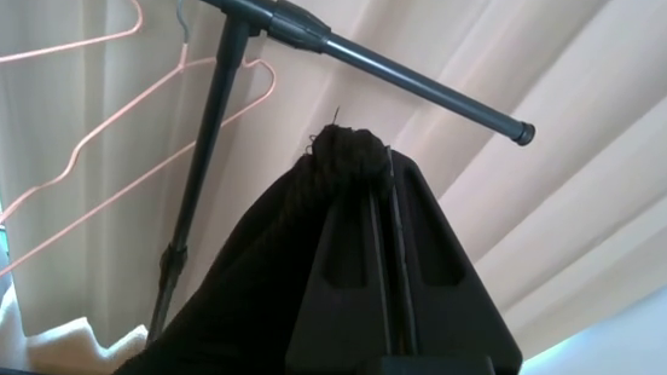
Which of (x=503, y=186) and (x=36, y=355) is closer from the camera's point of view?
(x=503, y=186)

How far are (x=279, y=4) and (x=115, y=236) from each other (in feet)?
2.335

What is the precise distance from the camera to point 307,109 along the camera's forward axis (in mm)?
642

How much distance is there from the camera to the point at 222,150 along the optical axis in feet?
2.174

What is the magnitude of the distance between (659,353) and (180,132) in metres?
1.094

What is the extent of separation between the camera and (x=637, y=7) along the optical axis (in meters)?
0.468

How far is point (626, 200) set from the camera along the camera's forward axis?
2.270 ft

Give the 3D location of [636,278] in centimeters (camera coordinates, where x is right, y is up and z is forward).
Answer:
(69.4, -20.9, 86.1)

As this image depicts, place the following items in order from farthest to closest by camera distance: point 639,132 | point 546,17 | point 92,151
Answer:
point 92,151 > point 639,132 > point 546,17

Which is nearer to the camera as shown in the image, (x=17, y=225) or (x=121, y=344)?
(x=17, y=225)

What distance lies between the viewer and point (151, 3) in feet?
1.646

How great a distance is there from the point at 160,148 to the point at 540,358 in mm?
1141

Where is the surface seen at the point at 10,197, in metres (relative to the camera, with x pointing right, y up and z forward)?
(-0.601, -0.019, 0.742)

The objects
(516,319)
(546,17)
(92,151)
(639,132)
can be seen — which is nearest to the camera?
(546,17)

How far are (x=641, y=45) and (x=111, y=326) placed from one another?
4.351 feet

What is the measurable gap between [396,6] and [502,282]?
689mm

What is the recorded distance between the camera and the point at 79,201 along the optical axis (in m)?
0.824

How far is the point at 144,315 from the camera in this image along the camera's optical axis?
1163 millimetres

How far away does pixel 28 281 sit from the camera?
37.07 inches

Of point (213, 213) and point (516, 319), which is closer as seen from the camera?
point (213, 213)

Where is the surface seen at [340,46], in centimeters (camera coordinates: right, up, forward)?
(0.6, 11.4, 31.5)

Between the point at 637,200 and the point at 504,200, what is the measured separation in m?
0.239

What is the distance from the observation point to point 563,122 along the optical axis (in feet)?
1.938
